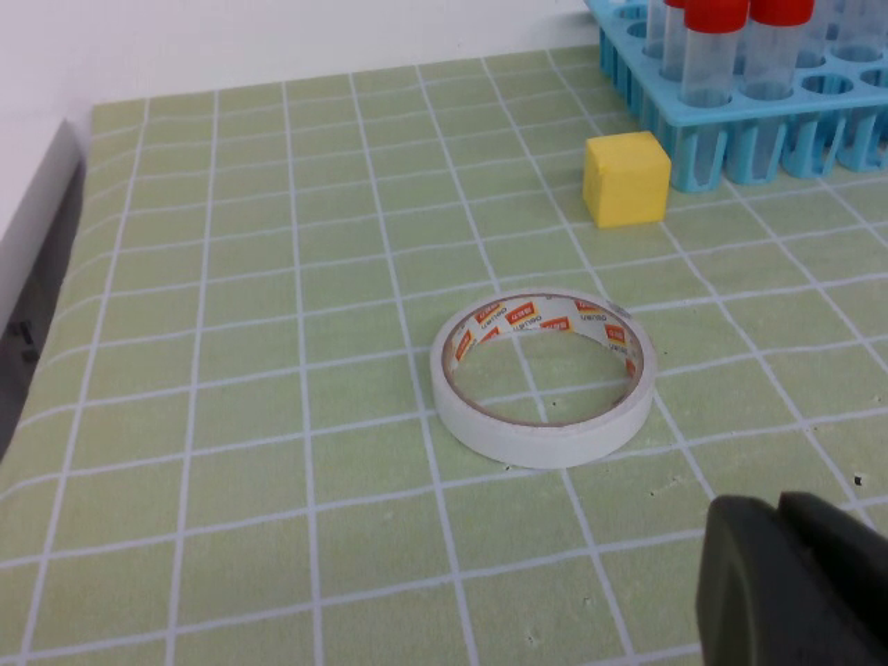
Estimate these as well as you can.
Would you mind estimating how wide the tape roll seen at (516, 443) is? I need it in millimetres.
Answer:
about 91 millimetres
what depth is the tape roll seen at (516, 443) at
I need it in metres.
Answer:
about 0.331 metres
